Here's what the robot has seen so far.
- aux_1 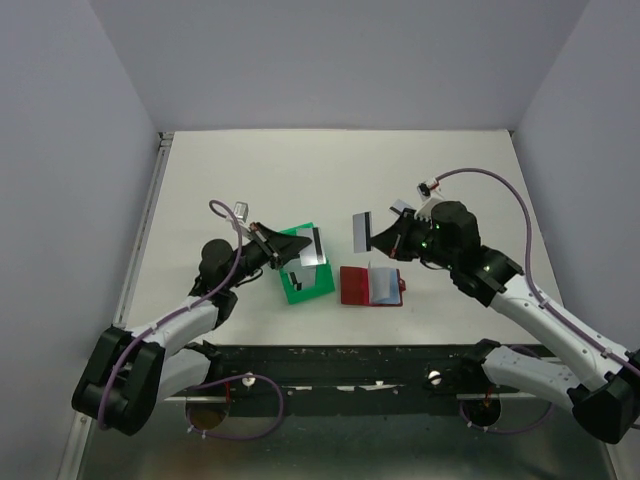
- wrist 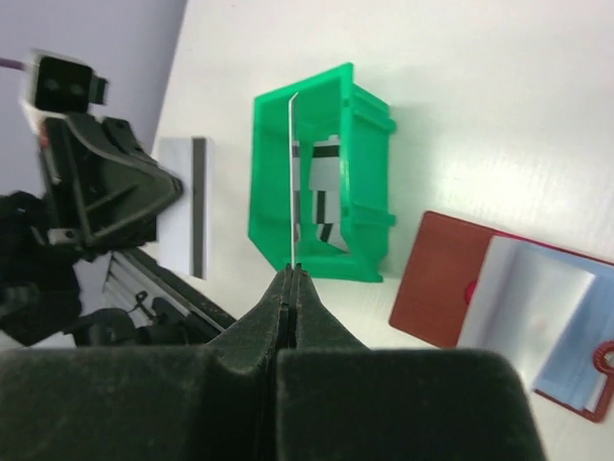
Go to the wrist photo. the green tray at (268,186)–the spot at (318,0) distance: 9 in.
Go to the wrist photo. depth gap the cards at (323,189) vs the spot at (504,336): 6 in.
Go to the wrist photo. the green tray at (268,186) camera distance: 16 in.
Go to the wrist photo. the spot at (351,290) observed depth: 16 in.
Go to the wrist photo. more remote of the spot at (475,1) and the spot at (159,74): The spot at (159,74).
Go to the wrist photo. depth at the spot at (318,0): 18 in.
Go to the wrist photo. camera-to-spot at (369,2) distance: 16 in.
